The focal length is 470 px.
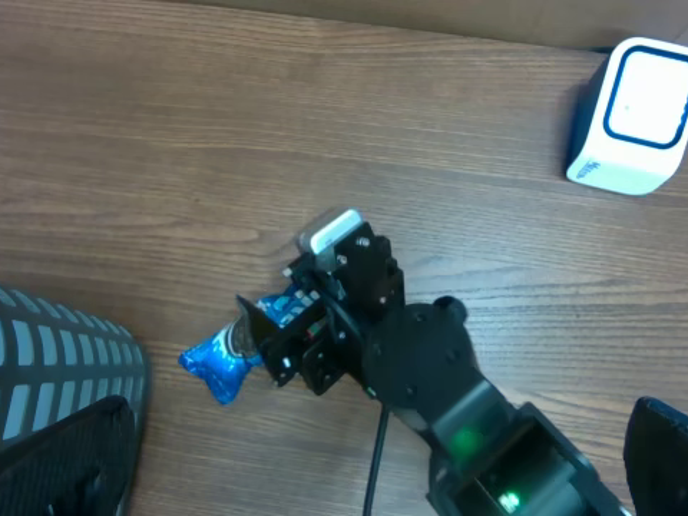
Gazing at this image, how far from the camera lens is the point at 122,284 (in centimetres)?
47.7

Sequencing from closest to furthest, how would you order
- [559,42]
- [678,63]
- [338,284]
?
[338,284], [678,63], [559,42]

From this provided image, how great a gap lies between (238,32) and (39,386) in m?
0.416

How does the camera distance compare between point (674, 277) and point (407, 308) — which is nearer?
point (407, 308)

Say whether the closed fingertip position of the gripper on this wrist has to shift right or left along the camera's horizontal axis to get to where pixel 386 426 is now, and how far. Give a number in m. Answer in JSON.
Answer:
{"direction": "right", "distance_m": 0.034}

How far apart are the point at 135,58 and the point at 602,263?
0.545 metres

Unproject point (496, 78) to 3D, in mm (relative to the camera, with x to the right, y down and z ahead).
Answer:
(167, -197, 498)

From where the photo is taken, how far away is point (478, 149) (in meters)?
0.483

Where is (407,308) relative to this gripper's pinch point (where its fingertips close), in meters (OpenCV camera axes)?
(0.029, -0.007, 0.150)

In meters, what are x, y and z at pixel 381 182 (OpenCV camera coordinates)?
(0.040, -0.078, 0.482)

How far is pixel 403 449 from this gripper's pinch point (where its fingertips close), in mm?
370

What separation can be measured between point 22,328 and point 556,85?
1.708 feet

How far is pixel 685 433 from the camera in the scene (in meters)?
0.071

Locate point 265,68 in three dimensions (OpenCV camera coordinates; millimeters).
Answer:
(-85, -208, 515)

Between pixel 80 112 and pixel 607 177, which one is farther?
pixel 80 112

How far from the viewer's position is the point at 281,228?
479 millimetres

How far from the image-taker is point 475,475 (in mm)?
230

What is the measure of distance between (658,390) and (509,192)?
0.789ft

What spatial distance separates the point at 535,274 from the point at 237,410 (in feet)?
1.048

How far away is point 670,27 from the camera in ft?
1.465

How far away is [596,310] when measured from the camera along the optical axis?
444 millimetres

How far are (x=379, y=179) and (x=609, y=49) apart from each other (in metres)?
0.294

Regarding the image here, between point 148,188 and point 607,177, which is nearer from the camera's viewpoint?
point 607,177

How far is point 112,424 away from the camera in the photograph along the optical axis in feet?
0.285

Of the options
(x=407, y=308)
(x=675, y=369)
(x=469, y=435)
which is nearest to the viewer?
(x=469, y=435)

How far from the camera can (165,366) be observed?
459mm

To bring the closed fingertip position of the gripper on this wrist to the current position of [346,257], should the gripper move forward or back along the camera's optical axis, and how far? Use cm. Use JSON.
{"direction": "forward", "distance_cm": 20.1}
